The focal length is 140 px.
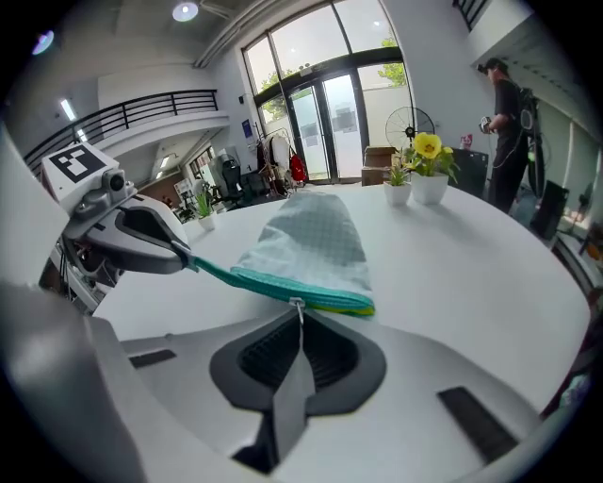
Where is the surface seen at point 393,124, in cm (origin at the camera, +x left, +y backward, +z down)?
(-147.2, -166.3, -183.6)

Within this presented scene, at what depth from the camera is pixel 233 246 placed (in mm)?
285

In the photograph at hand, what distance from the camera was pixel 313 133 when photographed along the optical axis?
274.6 cm

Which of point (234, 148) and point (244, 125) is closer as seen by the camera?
point (244, 125)

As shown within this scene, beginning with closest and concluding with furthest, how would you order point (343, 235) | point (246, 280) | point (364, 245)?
point (246, 280), point (343, 235), point (364, 245)

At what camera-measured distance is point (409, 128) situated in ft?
5.06

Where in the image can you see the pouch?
(310, 240)

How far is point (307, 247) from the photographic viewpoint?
17.2 cm

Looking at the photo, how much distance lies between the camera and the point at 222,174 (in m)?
2.50

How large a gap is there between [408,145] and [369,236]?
268.4cm

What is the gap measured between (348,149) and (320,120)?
85.6 cm

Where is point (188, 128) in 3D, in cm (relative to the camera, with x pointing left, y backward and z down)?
(281.5, -245.7, -276.1)

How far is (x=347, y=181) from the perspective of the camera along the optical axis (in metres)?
3.00

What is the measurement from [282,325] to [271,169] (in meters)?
3.51

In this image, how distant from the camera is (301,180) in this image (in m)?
3.18

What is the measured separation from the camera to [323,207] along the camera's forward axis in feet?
0.63

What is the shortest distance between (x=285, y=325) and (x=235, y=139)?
4.74 meters

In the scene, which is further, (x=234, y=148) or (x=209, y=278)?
(x=234, y=148)
